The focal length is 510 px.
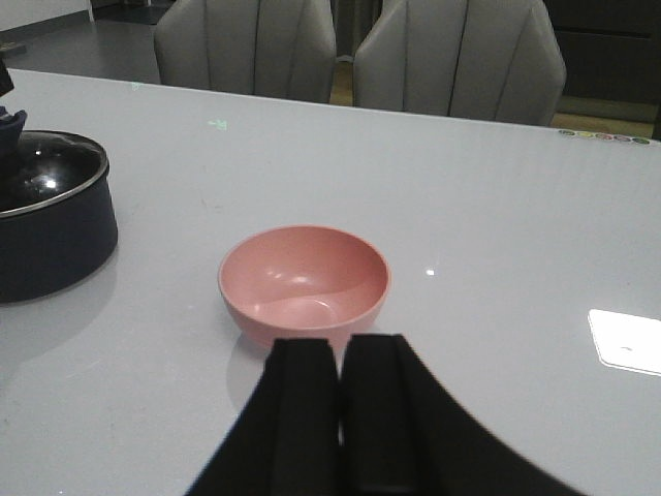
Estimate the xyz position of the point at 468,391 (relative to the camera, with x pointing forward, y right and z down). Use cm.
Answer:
(37.9, 10.4, 11.5)

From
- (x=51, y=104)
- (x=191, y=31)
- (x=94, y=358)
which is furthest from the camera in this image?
(x=191, y=31)

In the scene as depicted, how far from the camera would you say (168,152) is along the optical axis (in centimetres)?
71.7

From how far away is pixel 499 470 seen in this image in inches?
2.75

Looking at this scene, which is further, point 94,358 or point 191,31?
point 191,31

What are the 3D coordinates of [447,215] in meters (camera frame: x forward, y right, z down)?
(0.598, 0.141, -0.024)

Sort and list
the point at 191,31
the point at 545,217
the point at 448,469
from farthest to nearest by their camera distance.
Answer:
the point at 191,31
the point at 545,217
the point at 448,469

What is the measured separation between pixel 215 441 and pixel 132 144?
0.524m

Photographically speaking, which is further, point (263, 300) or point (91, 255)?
point (91, 255)

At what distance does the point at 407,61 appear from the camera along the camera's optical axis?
1.250m

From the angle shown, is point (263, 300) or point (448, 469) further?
point (263, 300)

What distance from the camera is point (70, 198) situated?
0.419 meters

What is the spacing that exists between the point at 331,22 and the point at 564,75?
0.552m

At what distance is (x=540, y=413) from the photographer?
364mm

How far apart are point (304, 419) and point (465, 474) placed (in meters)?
0.027

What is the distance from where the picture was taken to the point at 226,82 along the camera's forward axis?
1.402 meters

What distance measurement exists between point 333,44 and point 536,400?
1.047m

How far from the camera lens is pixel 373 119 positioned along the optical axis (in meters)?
0.858

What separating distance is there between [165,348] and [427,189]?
15.20 inches

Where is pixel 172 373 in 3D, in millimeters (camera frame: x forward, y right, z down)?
(383, -116, 103)

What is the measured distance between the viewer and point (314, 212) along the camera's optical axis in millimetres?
594

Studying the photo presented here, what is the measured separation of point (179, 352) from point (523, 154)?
57.7 centimetres

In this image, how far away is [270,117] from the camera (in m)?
0.850
